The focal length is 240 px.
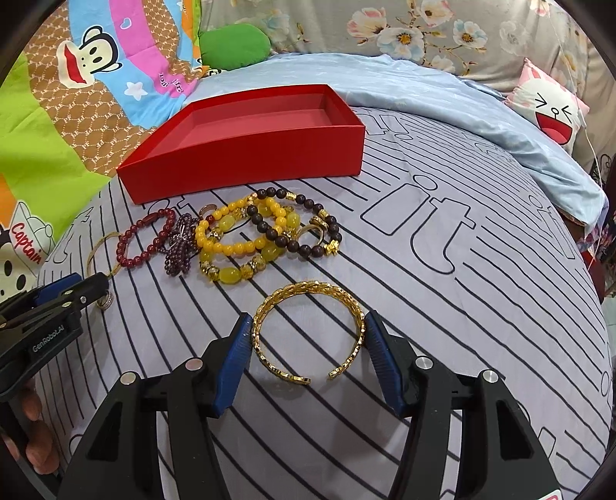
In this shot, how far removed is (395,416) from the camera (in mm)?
92

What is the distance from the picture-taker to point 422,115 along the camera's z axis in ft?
1.11

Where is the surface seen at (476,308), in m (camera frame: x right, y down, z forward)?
(0.108, 0.032, 0.123)

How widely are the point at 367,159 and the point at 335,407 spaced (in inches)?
8.98

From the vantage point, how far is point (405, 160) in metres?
0.23

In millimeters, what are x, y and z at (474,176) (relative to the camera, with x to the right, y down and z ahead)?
(194, -97, 220)

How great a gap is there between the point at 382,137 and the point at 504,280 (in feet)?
0.76

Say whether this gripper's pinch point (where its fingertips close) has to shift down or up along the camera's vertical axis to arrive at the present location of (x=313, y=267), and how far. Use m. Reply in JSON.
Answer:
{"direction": "up", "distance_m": 0.031}

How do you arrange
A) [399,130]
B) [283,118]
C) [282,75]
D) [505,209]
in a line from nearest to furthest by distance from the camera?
[505,209] → [399,130] → [283,118] → [282,75]

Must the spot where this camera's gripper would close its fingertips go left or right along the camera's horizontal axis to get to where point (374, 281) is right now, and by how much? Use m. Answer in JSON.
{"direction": "right", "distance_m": 0.038}

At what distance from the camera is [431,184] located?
0.20 metres

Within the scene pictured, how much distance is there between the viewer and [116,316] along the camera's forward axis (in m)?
0.13

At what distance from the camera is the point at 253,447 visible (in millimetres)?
85

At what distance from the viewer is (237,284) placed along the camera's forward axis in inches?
5.70

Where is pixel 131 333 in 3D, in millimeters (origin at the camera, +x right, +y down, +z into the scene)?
(-119, 50, 121)

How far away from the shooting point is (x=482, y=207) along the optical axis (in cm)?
18.4

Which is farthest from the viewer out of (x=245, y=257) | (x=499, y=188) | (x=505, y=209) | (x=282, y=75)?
(x=282, y=75)

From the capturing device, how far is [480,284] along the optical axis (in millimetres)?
134

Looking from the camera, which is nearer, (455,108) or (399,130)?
(399,130)

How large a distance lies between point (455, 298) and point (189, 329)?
16.5 cm

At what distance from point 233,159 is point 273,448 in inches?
8.09

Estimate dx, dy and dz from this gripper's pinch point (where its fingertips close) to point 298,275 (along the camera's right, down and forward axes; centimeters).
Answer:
(-0.7, -2.6, 1.8)

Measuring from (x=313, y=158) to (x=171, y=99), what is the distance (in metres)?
0.49

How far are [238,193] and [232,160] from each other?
31 mm

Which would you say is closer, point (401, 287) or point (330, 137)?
point (401, 287)

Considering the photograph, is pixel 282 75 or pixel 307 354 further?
pixel 282 75

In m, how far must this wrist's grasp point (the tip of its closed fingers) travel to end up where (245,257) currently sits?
0.06
